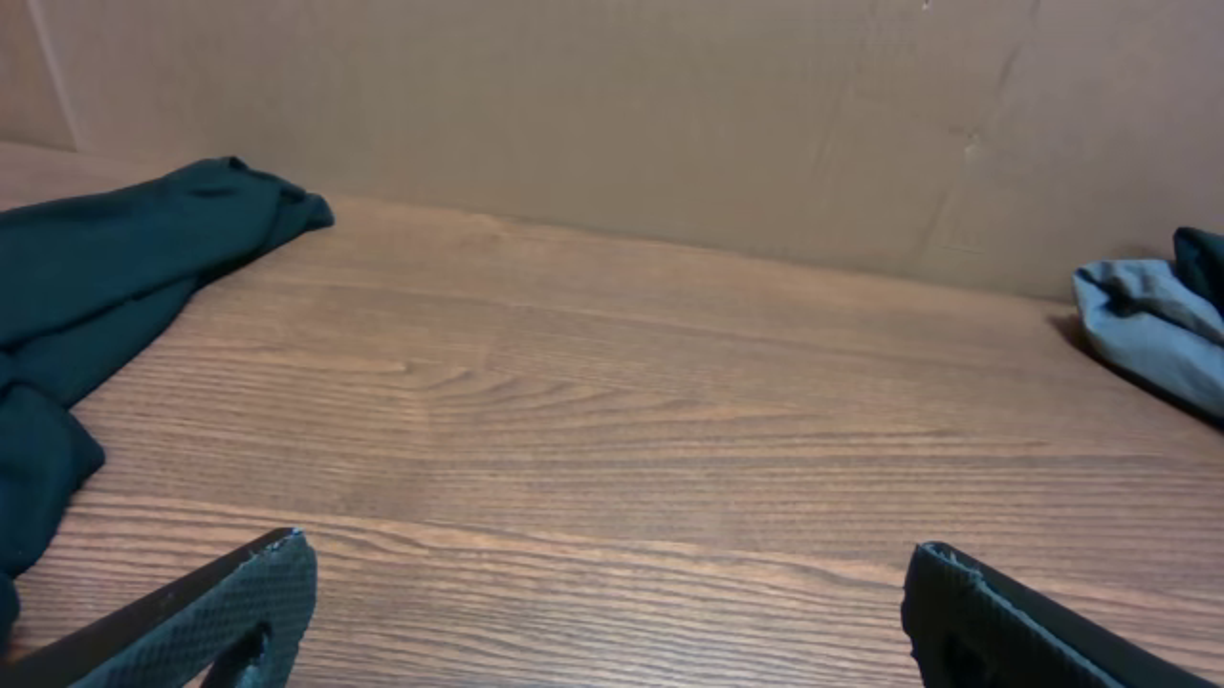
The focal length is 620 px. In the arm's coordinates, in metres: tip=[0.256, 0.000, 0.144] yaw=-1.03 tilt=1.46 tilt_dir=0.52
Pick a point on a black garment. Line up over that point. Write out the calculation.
Black garment: pixel (108, 255)
Where the gripper would land: below the picture
Offset right in the picture ≈ -0.292 m
Offset up in the picture ≈ 0.287 m
Picture right, in the arm's axes = (cos(yaw), sin(yaw)) = (cos(-1.03), sin(-1.03)) = (0.515, -0.857)
Picture up, in the arm's axes = (-sin(yaw), cos(yaw)) = (0.857, 0.515)
Move = offset right · picture right + offset up · picture up = -0.292 · (0.515, -0.857) + 0.287 · (0.857, 0.515) = (0.096, 0.398) m
New position = tip + move = (0.256, 0.000) + (0.096, 0.398) = (0.352, 0.398) m
Distance to move = √(0.096² + 0.398²) = 0.409 m
Already lined up (within 0.02 m)? 0.409 ≥ 0.02, so no
